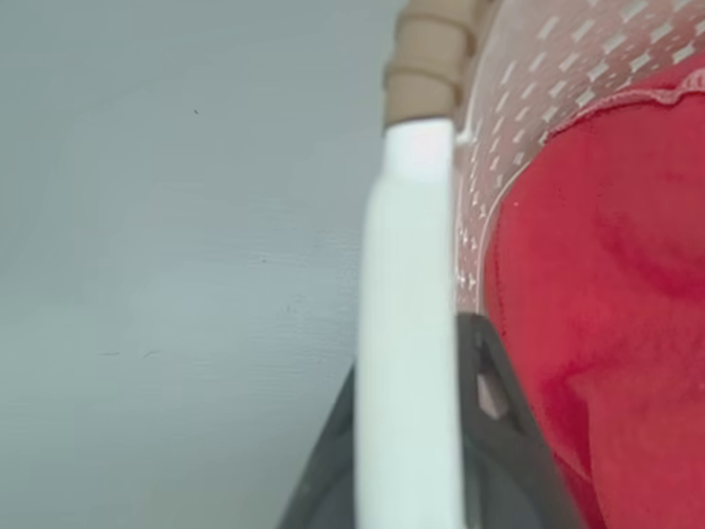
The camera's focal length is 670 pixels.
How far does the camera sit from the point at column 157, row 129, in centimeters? 36.3 cm, roughly.
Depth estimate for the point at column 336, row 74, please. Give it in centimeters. I'd say 36.8 cm.
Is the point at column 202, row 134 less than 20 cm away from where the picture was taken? No
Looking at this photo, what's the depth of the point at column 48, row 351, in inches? It's roughly 14.0 in from the lens.
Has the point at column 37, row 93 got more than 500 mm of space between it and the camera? No
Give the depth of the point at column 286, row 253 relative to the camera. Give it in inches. It's about 14.3 in away.
